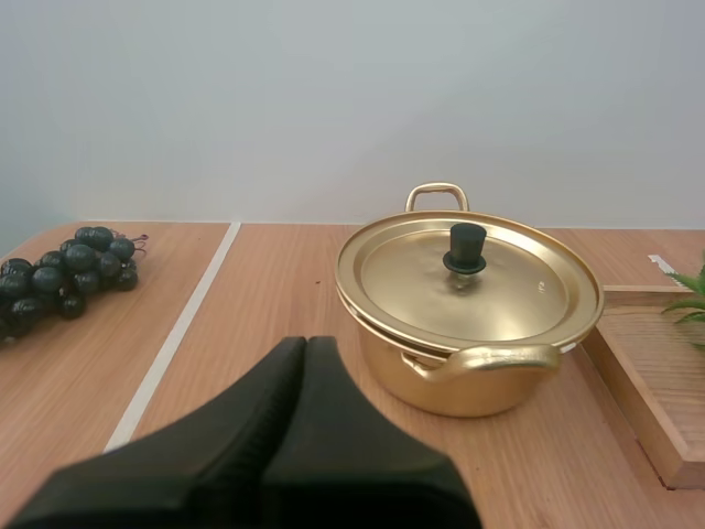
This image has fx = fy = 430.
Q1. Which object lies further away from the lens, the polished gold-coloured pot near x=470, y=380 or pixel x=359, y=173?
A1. pixel x=359, y=173

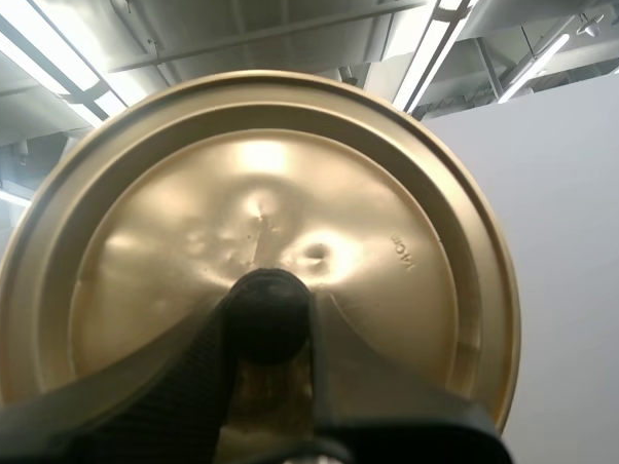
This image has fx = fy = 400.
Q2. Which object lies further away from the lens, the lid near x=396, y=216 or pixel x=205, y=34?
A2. pixel x=205, y=34

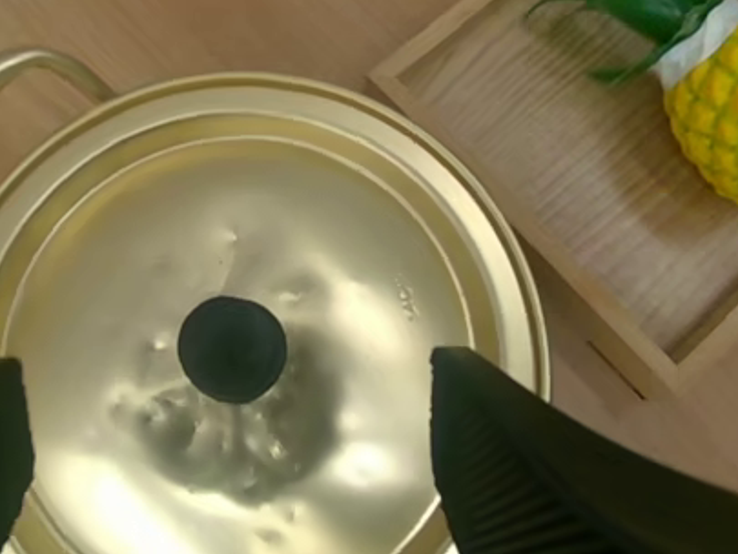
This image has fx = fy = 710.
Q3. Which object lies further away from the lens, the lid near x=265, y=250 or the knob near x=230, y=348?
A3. lid

